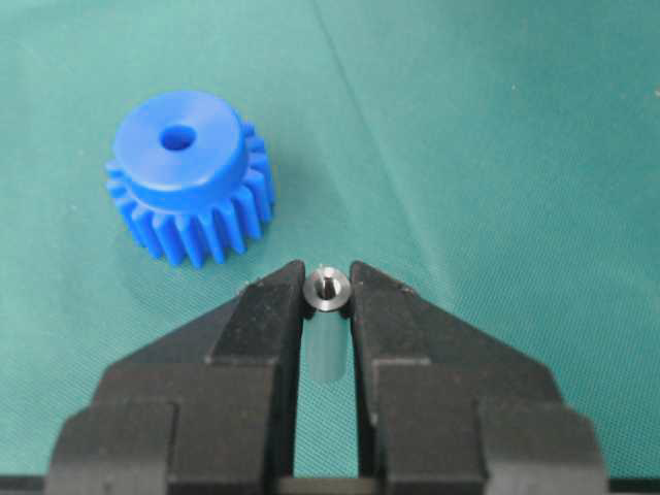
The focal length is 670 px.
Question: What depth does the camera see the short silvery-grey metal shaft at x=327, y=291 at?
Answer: ~146 mm

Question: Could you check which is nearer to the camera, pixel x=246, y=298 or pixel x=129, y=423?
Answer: Pixel x=129, y=423

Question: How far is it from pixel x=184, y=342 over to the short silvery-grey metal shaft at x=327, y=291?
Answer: ~50 mm

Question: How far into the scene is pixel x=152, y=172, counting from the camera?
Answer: ~247 mm

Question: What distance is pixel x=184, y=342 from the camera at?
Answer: ~102 mm

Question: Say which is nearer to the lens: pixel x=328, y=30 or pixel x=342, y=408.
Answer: Pixel x=342, y=408

